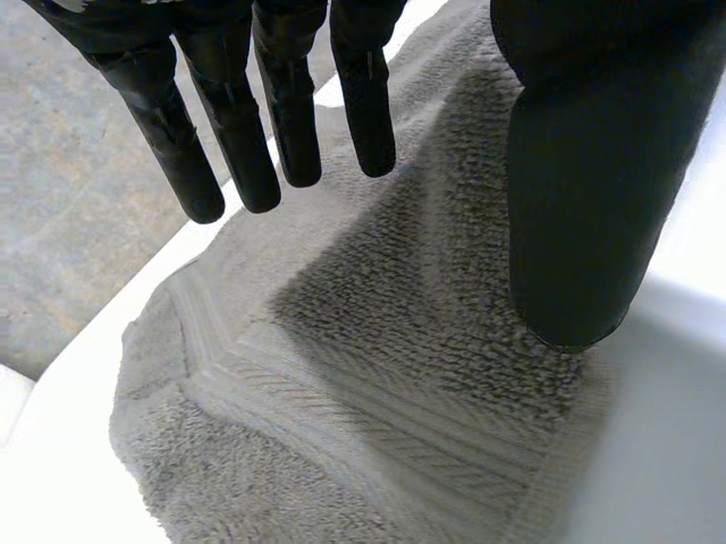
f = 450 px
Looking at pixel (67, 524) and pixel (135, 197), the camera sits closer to pixel (67, 524).
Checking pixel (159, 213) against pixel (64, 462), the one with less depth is pixel (64, 462).
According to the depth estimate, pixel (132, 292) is 56.1 cm from the camera.
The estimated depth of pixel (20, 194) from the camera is 54.9 cm.
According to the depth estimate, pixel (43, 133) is 54.1 cm from the camera.
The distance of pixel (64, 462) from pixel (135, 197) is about 38.7 cm.
